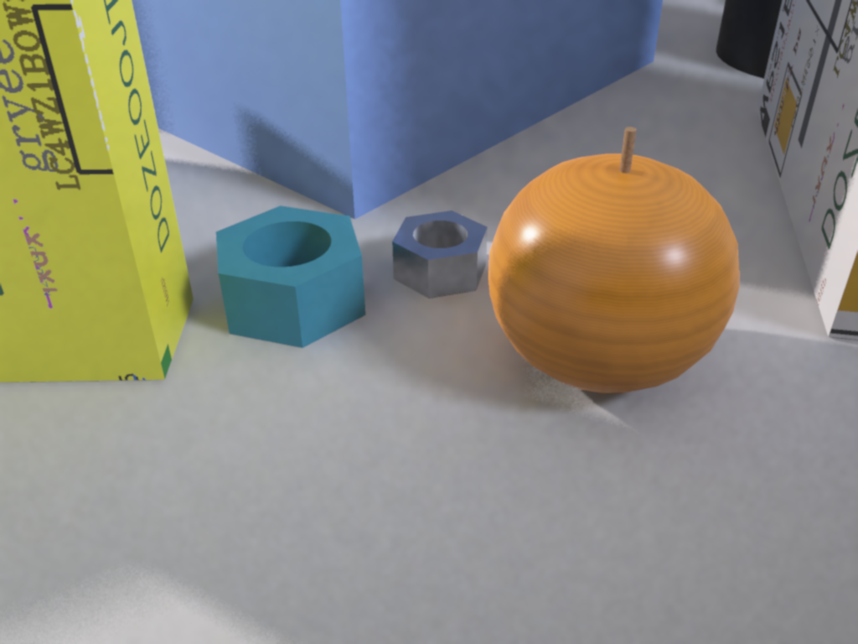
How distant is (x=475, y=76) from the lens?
1.016 ft

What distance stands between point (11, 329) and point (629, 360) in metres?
0.15

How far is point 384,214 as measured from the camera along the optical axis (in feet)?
0.96

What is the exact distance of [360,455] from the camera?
20.1 centimetres

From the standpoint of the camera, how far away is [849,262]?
0.22m

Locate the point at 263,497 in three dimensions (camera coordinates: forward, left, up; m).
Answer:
(0.191, 0.037, -0.039)

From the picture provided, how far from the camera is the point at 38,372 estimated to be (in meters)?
0.22

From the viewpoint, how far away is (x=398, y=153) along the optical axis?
29.4 cm

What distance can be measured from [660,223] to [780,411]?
0.06 metres

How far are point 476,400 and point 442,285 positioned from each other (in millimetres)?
47

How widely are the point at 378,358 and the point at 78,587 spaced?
0.09 m

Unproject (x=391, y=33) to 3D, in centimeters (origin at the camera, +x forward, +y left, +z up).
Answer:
(26.9, 1.2, 9.0)

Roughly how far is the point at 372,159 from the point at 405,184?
0.02 metres

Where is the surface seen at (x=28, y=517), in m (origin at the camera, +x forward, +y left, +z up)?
(0.186, 0.087, -0.043)

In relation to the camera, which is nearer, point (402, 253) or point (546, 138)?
point (402, 253)

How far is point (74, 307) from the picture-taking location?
0.683 ft

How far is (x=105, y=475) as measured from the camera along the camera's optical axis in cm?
19.6

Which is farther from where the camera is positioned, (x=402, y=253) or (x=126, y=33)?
(x=402, y=253)

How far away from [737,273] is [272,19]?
0.17 m

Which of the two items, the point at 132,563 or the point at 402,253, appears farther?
the point at 402,253

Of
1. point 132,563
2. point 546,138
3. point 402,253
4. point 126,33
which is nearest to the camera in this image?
point 132,563

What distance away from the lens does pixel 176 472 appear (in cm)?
19.7

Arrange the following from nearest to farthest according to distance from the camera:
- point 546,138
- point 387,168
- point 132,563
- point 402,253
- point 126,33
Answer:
point 132,563, point 126,33, point 402,253, point 387,168, point 546,138
